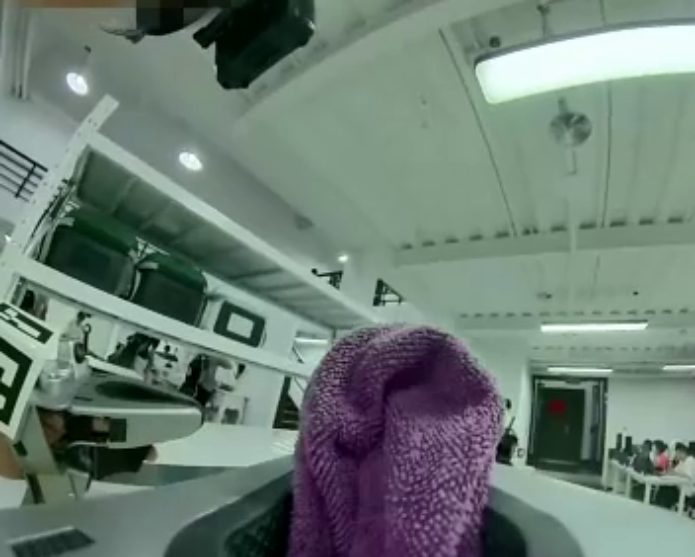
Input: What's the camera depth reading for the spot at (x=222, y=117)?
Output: 1.95 m
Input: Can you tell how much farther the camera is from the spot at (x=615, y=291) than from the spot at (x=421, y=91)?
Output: 1.16 m
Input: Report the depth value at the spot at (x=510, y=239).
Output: 2.39 m
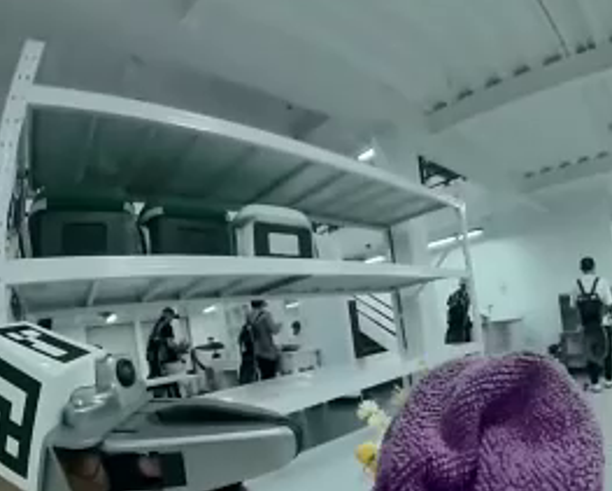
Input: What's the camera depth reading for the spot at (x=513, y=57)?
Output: 2.11 m
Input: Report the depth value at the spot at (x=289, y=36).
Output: 2.18 m
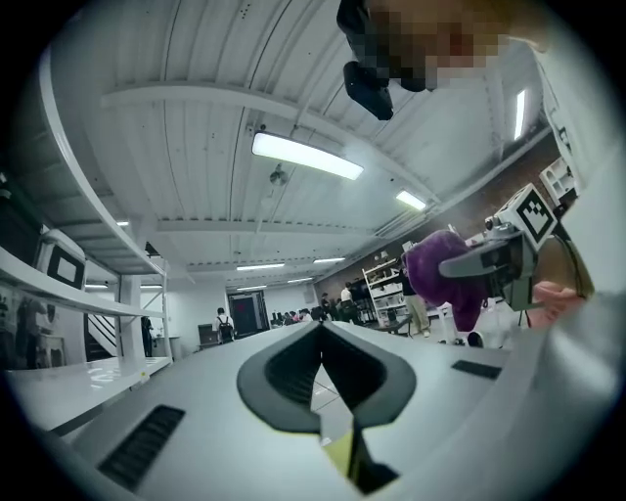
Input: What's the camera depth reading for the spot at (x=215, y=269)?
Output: 3.65 m
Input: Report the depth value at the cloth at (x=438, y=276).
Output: 0.17 m
